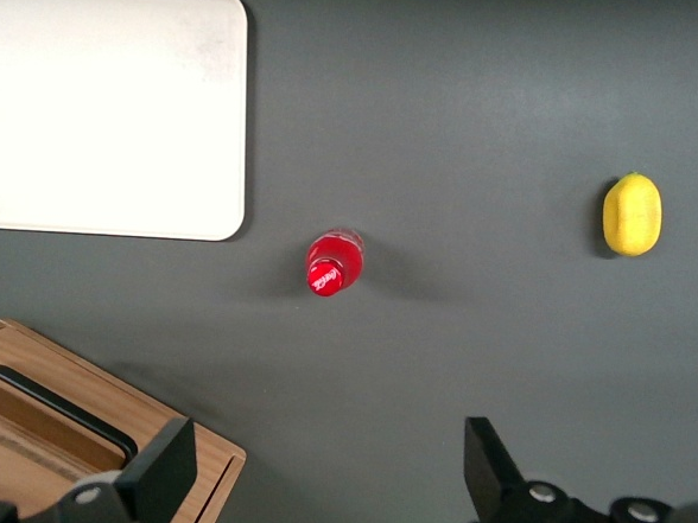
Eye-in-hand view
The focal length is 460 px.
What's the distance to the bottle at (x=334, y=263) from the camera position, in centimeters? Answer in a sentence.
The distance between the lens and the bottle at (x=334, y=263) is 35.3 centimeters.
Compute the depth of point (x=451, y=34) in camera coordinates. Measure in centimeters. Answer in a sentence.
The estimated depth of point (x=451, y=34) from the camera is 48.9 centimeters.
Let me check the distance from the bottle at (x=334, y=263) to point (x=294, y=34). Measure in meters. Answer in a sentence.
distance from the bottle at (x=334, y=263) to point (x=294, y=34) is roughly 0.287 meters
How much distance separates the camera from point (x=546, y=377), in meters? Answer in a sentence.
In this image, the depth of point (x=546, y=377) is roughly 0.544 meters.
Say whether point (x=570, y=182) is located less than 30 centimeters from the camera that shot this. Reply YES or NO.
NO
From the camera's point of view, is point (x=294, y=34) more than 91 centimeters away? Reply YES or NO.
NO
